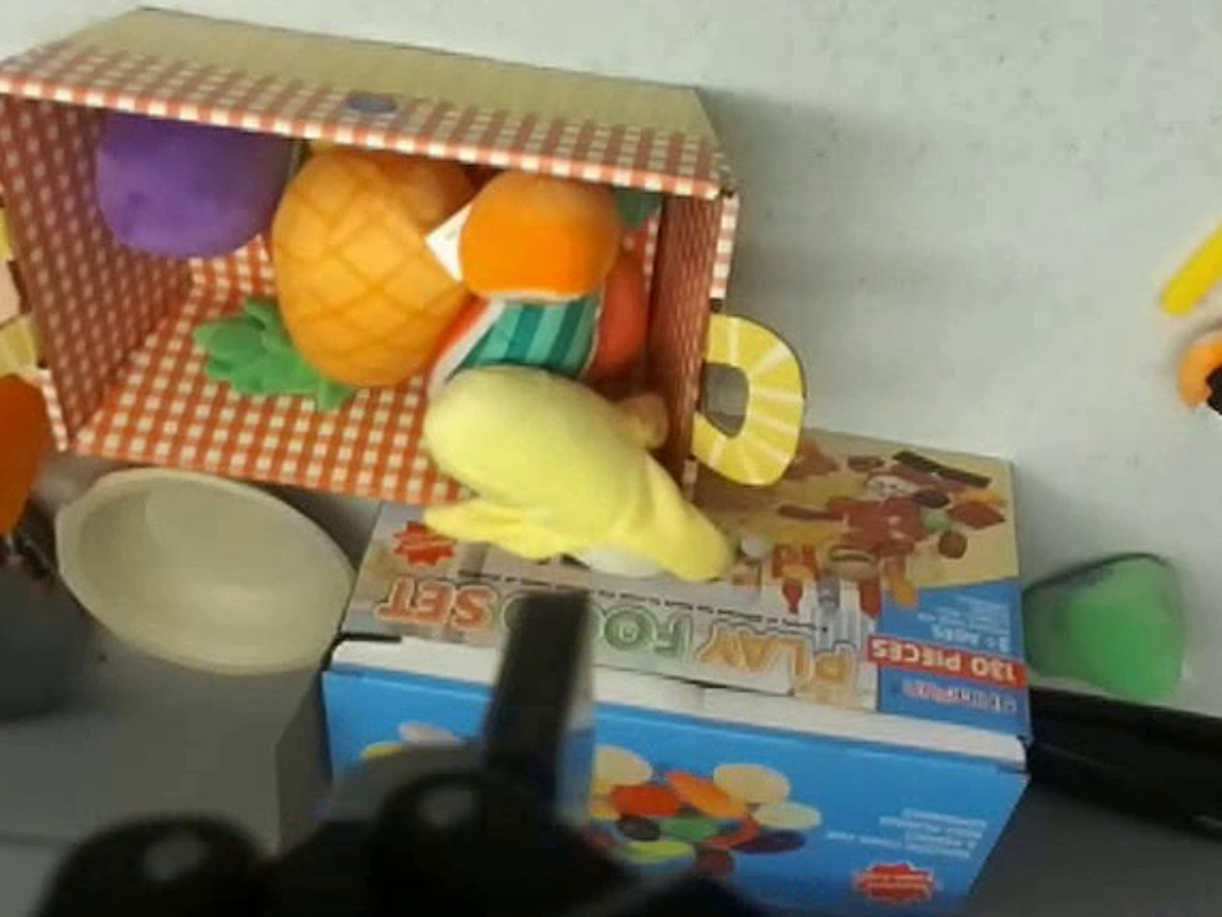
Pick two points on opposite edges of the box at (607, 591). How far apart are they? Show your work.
Physical size ≈ 27.7 cm
Endpoints: (383, 510), (1021, 743)
Apparent size = √((1021 − 383)² + (743 − 510)²) = 679 px
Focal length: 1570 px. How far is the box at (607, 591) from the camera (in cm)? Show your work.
Depth = focal length × physical size ÷ apparent size = 1570 × 27.7 ÷ 679 = 64.0 cm
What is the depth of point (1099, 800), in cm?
86.9
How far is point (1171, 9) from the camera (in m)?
0.570
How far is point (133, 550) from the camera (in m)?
0.818
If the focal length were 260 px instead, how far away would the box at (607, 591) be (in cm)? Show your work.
Depth = focal length × physical size ÷ apparent size = 260 × 27.7 ÷ 679 = 10.6 cm
